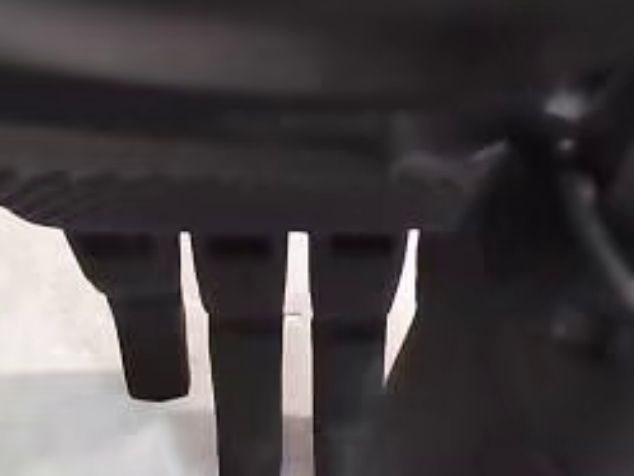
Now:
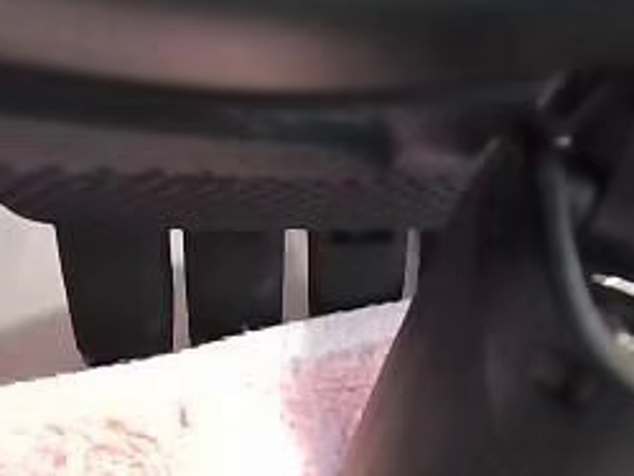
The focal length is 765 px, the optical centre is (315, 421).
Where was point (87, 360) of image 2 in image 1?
moved
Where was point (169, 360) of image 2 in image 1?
moved
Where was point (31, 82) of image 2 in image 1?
on the gripper
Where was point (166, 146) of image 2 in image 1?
on the gripper
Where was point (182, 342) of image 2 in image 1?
moved
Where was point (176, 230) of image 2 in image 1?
on the gripper
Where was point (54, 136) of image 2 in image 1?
on the gripper
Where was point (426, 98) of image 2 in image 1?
on the gripper
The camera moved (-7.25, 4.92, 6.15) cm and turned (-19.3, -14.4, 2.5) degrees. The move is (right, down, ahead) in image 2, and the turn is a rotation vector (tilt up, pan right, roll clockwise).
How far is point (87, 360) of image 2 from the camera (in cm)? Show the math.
Match in image 1: it moved, so can't triangulate
Depth ~ 5.5 cm
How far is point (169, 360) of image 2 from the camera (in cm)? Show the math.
Match in image 1: it moved, so can't triangulate
Depth ~ 6.1 cm
